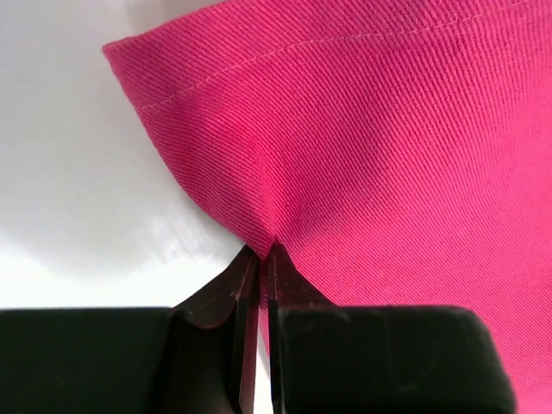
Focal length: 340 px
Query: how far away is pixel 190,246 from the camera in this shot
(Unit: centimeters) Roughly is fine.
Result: Around 14 cm
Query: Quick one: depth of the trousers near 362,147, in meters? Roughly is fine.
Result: Around 0.14 m
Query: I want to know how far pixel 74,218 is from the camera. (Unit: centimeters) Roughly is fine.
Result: Around 13 cm
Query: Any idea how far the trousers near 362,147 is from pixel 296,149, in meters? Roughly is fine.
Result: Around 0.03 m
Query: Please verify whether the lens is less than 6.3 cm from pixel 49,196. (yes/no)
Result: No
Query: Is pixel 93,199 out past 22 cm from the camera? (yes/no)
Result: No
